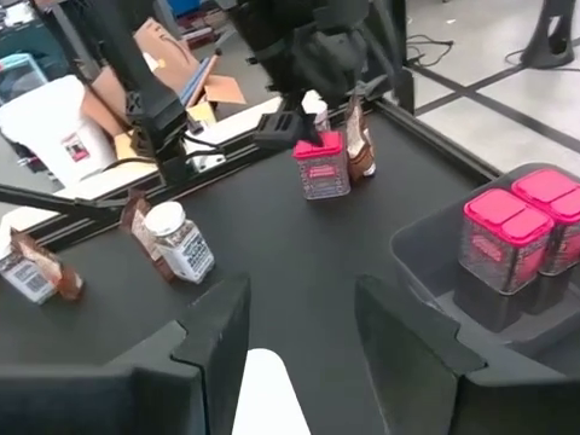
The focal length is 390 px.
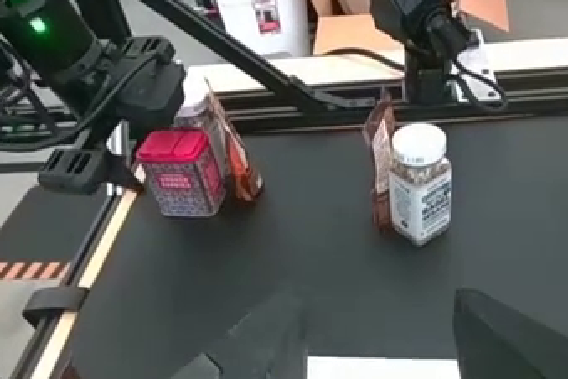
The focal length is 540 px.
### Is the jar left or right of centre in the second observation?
right

